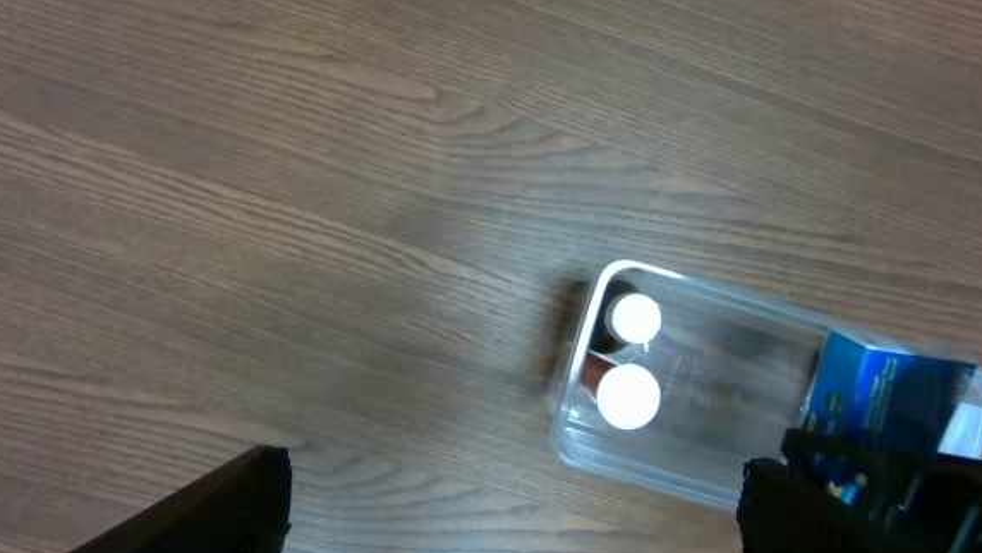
Query: Going 18 cm along the direction the fingers point: short of the container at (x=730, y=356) still? Write 1 for yes and 0 for no.
Result: 1
Query: The container is on the left or the right of the end effector?
Result: right
